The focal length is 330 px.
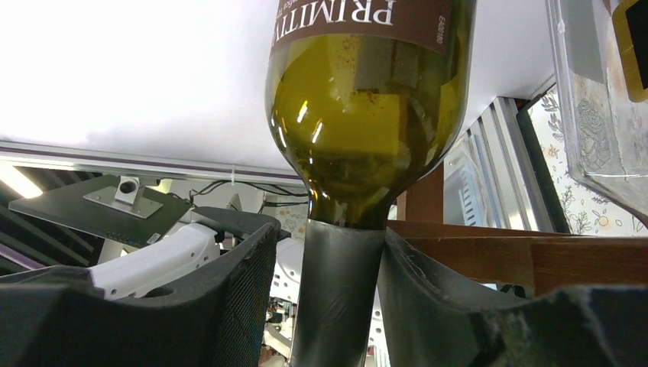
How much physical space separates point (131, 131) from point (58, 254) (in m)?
3.125

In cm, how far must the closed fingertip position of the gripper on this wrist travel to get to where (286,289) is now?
26.5

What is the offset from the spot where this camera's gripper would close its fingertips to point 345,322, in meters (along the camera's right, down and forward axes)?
(0.007, 0.025, -0.043)

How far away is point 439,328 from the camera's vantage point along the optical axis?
0.208ft

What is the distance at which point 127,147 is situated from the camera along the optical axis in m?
0.596

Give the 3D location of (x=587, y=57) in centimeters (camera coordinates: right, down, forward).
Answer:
(12.1, -6.0, 15.2)

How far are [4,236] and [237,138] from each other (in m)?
2.858

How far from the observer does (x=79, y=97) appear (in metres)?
0.477

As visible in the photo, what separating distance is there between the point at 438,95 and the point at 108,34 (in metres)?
0.435

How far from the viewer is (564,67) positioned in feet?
0.500

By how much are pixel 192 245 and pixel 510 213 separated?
403mm

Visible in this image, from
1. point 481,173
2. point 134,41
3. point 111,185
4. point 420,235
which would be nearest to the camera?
point 420,235

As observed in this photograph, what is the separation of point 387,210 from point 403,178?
0.014 metres

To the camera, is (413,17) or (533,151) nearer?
(413,17)

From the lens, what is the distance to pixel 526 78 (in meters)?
0.446

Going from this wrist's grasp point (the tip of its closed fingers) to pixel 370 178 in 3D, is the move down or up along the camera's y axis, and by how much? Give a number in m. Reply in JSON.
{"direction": "up", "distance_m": 0.021}

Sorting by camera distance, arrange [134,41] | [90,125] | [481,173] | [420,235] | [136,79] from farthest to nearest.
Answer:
[90,125]
[481,173]
[136,79]
[134,41]
[420,235]

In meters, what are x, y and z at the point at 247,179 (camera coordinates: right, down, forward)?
(-0.155, -0.016, 0.646)

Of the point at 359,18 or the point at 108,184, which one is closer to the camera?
the point at 359,18

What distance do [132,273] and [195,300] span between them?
12.92 inches

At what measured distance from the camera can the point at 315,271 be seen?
0.108 m

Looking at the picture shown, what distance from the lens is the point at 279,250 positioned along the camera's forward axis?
405mm

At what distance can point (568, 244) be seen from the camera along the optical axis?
6.2cm

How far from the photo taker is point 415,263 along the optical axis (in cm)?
9.5

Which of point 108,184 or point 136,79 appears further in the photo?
point 108,184

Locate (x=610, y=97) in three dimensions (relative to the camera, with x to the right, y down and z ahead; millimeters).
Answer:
(133, -42, 153)

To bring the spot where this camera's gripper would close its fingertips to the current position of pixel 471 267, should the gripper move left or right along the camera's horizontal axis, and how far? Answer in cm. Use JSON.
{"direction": "right", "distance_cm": 5.3}
